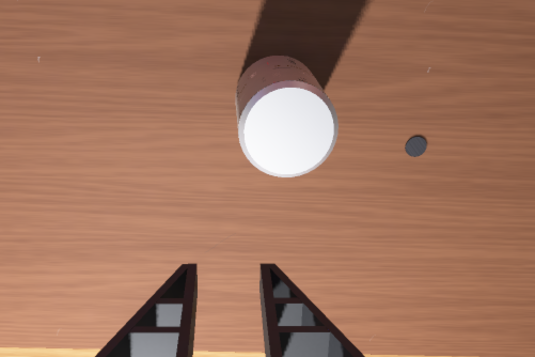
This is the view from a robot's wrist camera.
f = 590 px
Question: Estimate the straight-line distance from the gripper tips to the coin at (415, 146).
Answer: approx. 435mm

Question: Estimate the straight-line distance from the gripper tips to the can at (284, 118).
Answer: approx. 283mm

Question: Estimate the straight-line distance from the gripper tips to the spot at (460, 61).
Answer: approx. 441mm

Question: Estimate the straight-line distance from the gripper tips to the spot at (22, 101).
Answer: approx. 431mm

